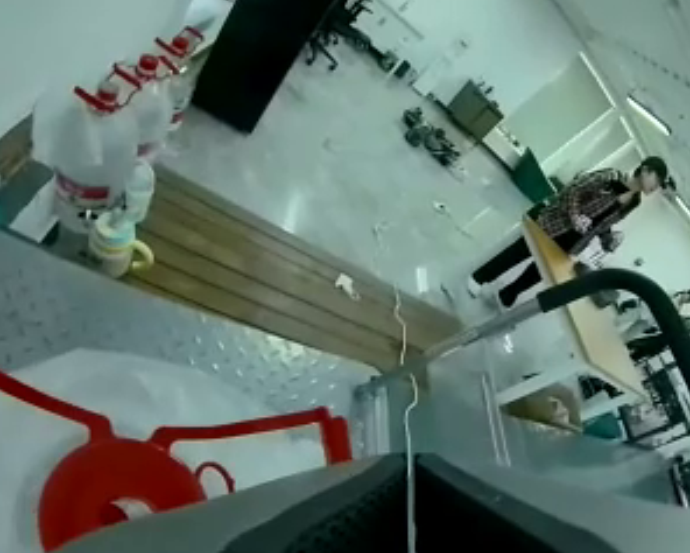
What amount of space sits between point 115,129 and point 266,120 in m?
1.434

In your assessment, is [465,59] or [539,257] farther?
[465,59]

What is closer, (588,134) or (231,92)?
(231,92)

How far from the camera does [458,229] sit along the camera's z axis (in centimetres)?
307.1

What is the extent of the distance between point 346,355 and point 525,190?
5.829 meters

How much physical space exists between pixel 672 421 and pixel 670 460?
1018mm

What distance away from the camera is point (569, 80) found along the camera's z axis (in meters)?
4.655

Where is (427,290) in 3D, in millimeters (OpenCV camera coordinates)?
(520, 88, 2185)

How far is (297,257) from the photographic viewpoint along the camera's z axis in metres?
1.532

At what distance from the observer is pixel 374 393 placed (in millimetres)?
812

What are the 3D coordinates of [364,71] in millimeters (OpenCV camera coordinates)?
(194, -2691, 4292)

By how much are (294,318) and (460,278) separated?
166.1cm

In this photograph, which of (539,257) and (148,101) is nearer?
(148,101)

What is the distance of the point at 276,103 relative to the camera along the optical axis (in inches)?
94.90

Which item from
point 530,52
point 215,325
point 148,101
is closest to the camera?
point 215,325

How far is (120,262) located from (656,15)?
4.556 metres

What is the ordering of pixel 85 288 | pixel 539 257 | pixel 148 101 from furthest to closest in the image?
1. pixel 539 257
2. pixel 148 101
3. pixel 85 288

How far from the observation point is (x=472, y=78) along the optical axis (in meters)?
4.964

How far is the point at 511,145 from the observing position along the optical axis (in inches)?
221.05

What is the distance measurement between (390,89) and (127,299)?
4789mm

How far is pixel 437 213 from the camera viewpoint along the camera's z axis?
2.990 m

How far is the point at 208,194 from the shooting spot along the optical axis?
1.428m

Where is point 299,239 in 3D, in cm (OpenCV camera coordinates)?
(-21.1, -17.2, 163.7)
